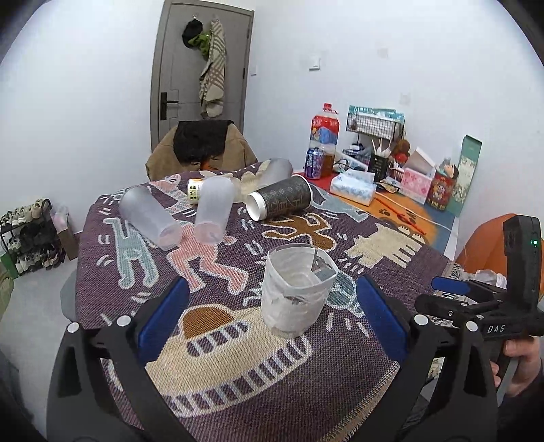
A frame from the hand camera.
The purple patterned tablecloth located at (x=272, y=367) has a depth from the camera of 19 centimetres.
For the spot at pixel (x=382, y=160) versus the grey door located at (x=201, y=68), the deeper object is the grey door located at (x=201, y=68).
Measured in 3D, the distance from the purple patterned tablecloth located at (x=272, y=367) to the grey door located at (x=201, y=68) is 200 centimetres.
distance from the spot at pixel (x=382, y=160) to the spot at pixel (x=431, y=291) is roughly 68 centimetres
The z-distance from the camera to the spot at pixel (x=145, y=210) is 35 centimetres.
